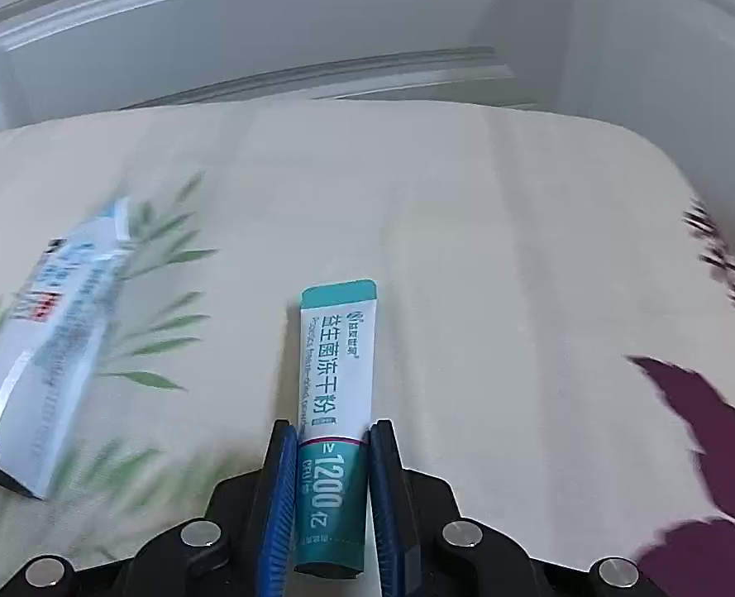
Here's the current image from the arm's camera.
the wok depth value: No wok visible
